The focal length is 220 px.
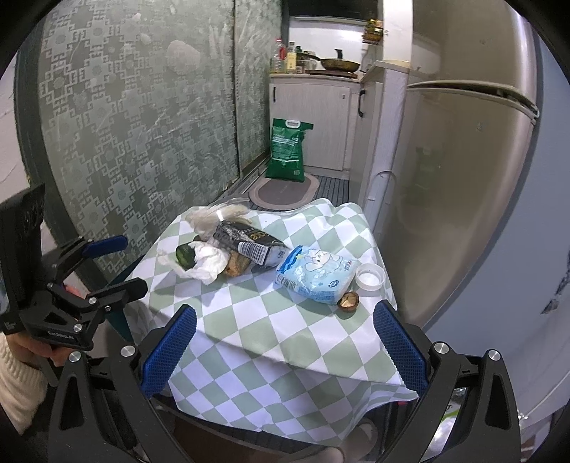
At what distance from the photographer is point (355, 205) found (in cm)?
34.2

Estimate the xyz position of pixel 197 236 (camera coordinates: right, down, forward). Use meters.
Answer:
(-0.116, -0.005, 0.274)

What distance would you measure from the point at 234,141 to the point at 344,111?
28.78 inches

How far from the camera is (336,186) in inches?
55.18

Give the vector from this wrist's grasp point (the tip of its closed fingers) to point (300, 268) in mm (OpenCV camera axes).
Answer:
(15, -9, 88)

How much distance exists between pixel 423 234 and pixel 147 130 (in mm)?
715

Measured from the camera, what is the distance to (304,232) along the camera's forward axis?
0.280m

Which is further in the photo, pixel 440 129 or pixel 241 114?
pixel 241 114

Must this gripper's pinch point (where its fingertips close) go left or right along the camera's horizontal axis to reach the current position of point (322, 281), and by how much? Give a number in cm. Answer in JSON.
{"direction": "right", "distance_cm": 3.5}

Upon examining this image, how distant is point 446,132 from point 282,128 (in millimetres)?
1303

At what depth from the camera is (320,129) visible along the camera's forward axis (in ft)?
4.316

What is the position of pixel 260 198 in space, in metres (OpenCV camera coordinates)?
(-0.142, -0.241, 1.253)

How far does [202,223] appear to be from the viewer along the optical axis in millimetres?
237

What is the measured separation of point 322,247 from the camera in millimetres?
266

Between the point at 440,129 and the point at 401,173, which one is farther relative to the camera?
the point at 401,173

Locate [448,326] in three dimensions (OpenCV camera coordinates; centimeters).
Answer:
(22.7, 11.9, 22.2)

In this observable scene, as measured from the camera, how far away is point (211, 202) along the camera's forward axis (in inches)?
37.33

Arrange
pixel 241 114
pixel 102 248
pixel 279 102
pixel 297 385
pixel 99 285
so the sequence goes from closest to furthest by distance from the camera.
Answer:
pixel 297 385 < pixel 102 248 < pixel 99 285 < pixel 241 114 < pixel 279 102

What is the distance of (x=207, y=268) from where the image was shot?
211 mm

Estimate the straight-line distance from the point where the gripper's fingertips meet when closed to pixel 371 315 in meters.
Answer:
0.100

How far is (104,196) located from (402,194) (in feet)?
2.348

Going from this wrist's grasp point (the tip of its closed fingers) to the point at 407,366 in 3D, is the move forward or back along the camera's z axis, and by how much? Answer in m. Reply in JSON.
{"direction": "back", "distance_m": 0.062}

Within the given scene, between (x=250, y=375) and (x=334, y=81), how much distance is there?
147.4 cm

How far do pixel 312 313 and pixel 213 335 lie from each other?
0.092m

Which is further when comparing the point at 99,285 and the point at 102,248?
the point at 99,285

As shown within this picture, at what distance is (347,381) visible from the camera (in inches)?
5.82

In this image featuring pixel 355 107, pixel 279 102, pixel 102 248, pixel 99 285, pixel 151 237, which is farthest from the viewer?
pixel 279 102
